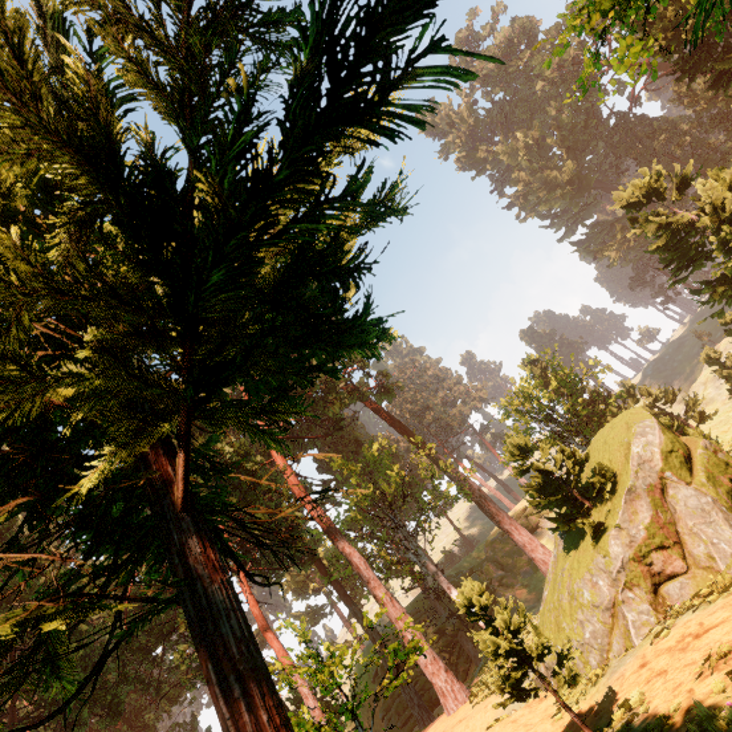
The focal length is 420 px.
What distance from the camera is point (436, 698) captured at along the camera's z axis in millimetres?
33860

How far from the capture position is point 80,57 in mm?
1551

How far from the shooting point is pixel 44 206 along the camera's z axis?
500cm

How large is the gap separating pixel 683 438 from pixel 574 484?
14.1ft

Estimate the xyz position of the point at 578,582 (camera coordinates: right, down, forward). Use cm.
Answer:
(649, 665, 1288)

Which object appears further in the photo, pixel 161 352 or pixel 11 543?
pixel 11 543

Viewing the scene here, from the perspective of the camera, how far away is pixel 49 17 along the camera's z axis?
6.37 ft

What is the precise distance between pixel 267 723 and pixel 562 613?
1414 centimetres

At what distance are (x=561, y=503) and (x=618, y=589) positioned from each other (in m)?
3.76

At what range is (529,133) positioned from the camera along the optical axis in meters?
67.3

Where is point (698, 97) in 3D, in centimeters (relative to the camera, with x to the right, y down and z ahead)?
(3779, -3053, 5031)

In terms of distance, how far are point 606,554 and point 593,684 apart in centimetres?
337

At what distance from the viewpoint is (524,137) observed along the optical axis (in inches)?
2660

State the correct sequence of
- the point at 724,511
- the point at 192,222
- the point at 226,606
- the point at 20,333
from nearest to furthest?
the point at 20,333
the point at 192,222
the point at 226,606
the point at 724,511

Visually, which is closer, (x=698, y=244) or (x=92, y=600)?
(x=92, y=600)

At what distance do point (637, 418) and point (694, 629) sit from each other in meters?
7.94

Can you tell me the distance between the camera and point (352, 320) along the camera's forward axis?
2712mm

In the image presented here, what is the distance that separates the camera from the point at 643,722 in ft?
23.3

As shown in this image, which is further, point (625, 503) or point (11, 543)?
point (625, 503)

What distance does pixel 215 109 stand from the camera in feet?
6.71

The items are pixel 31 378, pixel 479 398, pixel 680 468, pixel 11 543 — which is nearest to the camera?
pixel 31 378

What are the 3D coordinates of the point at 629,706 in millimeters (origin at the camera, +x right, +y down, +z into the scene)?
(5047, 6547, 8032)

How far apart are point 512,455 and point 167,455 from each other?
14.6 m
